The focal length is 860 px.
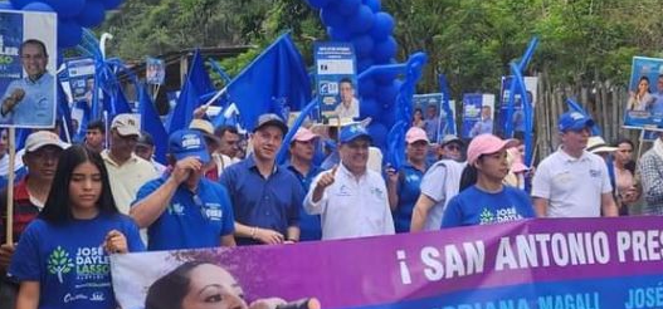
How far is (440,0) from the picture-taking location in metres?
17.5

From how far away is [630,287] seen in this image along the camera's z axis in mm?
4793

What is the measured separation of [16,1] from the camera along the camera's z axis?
22.4 feet

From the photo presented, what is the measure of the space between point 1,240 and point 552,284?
2908mm

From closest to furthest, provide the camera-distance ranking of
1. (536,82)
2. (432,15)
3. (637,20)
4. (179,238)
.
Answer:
(179,238), (536,82), (637,20), (432,15)

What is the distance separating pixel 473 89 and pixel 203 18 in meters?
13.0

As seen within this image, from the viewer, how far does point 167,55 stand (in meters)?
28.4

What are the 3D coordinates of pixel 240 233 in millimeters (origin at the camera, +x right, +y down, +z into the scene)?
(-540, 469, 5122)

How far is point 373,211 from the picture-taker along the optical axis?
18.6ft

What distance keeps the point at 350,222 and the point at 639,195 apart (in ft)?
13.4

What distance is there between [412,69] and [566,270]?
222 inches

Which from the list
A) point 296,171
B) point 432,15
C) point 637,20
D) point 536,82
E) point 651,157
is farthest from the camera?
point 432,15

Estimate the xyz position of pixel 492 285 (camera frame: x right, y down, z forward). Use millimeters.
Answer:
(815, 666, 4352)

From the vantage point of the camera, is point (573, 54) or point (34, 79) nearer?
point (34, 79)

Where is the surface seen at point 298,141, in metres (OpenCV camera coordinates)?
(-0.23, -0.09, 6.00)

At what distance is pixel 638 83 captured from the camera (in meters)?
8.48

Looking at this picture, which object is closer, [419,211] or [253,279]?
[253,279]

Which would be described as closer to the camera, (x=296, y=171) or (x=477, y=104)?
(x=296, y=171)

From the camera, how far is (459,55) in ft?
57.5

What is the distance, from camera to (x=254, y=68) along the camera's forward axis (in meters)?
9.75

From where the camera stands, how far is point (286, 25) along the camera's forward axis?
14.5 m

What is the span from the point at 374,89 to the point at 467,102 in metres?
2.27

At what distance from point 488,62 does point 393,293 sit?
13865 millimetres
